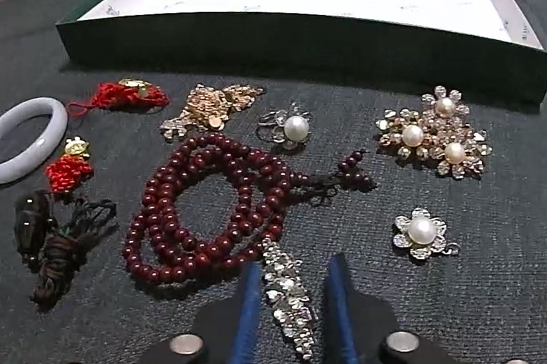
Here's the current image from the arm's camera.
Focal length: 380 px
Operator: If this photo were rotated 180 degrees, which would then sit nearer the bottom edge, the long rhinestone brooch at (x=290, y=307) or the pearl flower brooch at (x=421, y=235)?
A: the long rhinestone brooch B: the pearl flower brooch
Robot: B
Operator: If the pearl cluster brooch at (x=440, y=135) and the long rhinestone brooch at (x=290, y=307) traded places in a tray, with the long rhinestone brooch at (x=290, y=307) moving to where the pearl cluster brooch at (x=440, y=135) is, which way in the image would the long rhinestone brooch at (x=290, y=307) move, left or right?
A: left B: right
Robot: B
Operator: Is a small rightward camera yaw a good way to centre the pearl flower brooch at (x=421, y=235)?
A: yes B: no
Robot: A
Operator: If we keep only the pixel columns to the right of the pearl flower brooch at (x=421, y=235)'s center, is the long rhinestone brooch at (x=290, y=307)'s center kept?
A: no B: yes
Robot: A
